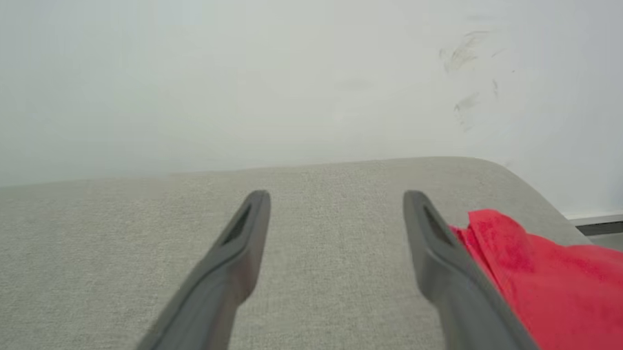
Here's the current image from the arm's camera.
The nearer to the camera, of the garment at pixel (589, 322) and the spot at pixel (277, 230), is the garment at pixel (589, 322).
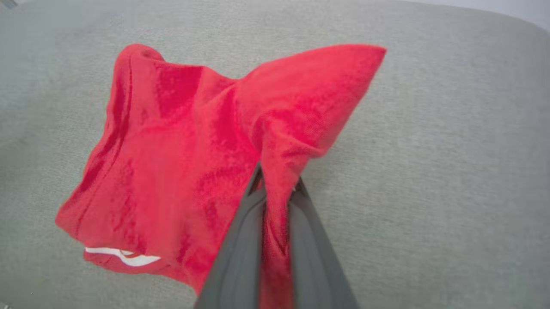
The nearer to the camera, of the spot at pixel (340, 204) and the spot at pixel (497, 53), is the spot at pixel (340, 204).
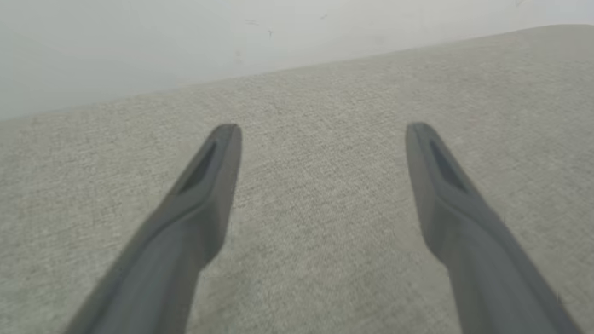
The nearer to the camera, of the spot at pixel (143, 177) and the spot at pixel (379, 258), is the spot at pixel (379, 258).
